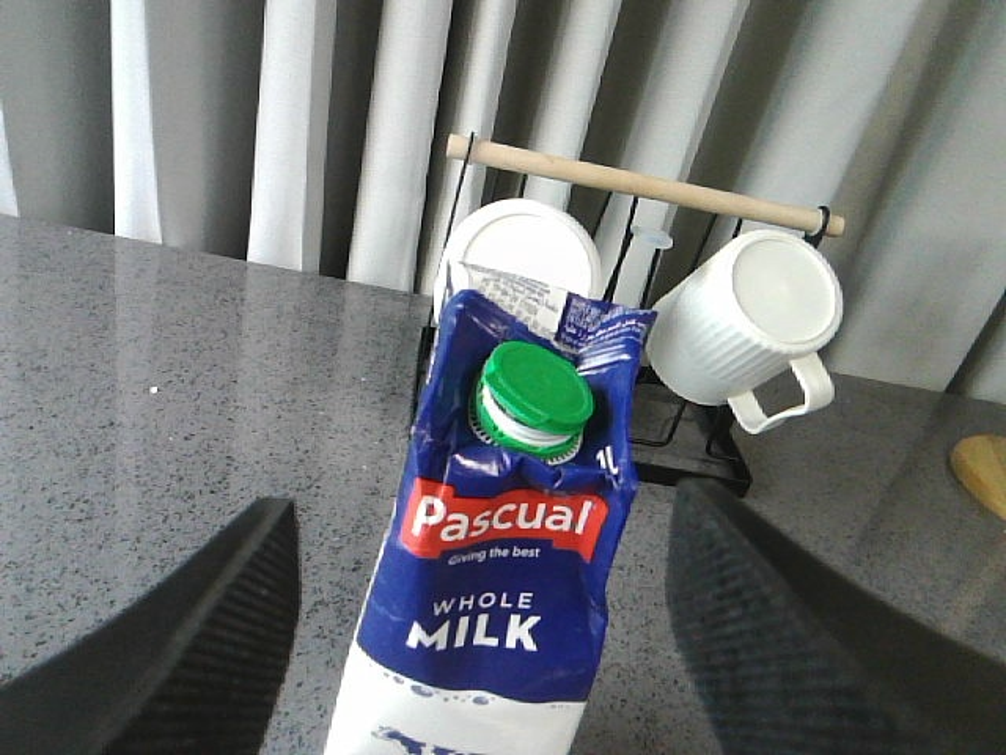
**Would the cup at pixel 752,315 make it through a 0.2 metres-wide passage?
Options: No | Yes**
Yes

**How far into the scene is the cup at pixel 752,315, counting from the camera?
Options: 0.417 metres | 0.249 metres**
0.417 metres

